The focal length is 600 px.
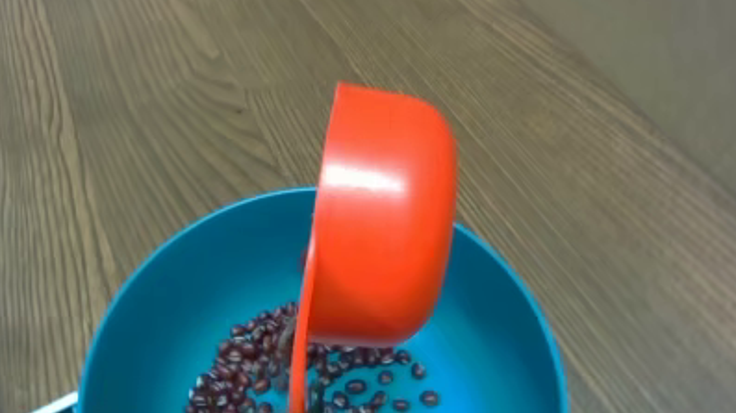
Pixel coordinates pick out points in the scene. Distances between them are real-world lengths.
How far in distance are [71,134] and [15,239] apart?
9.4 cm

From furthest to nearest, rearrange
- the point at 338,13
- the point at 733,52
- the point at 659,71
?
the point at 338,13
the point at 659,71
the point at 733,52

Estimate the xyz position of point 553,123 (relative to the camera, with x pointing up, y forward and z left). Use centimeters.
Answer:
(5.7, 43.3, -12.7)

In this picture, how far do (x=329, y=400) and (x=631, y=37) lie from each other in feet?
1.056

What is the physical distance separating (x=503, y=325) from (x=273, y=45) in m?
0.330

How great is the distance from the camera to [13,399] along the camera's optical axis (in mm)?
294

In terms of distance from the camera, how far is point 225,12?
512 millimetres

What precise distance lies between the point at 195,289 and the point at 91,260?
0.133 metres

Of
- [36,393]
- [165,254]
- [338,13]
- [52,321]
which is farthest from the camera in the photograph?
[338,13]

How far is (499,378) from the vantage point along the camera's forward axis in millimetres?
238

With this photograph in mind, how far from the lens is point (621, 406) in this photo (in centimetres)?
30.6

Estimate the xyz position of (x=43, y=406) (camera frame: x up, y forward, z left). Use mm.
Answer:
(-104, 292, 168)

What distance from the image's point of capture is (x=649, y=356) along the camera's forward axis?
32.3 centimetres

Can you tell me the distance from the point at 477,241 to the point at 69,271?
9.72 inches

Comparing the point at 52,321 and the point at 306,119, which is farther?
the point at 306,119

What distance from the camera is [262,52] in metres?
0.477

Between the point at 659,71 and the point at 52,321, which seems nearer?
the point at 52,321

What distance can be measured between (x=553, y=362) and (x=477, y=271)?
1.93 inches

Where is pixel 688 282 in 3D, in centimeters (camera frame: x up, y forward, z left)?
(-4.3, 35.3, -17.9)

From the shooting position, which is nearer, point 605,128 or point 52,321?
point 52,321

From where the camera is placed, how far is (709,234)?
37.6 cm

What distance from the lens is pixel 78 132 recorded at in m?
0.418

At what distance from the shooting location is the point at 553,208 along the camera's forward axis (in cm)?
38.5
